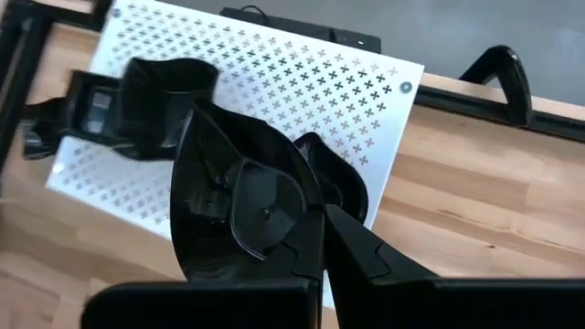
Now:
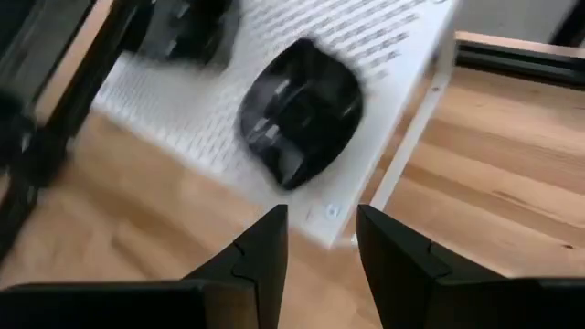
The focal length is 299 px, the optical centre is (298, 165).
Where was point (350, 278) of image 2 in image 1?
hidden
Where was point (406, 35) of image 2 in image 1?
[379, 122]
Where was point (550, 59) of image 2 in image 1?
[474, 102]
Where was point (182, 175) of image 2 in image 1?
hidden
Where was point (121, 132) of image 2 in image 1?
hidden
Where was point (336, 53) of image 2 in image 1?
[320, 136]
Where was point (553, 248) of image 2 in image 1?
[480, 248]
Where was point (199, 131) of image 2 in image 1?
hidden
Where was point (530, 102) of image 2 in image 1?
[460, 135]
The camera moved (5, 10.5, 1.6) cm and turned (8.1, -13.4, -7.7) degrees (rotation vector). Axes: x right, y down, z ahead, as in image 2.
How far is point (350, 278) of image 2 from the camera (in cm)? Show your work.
In image 1: hidden, so can't triangulate
Depth by eye ≈ 31.4 cm
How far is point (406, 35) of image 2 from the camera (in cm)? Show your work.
In image 1: (379, 122)
Lens distortion: small
With the camera's turn undone = (379, 122) rotated by (-8.1, 13.4, 7.7) degrees = (462, 180)
Disparity in y = 180 - 35 = 145 px
Pixels from centre = 180 - 165 = 15 px
Depth = (focal length · move down - pixels from centre · move ahead) / disparity = (299 · 10.5 - 15 · 1.6) / 145 = (3139.5 - 24) / 145 = 3115.5 / 145 = 21.5 cm
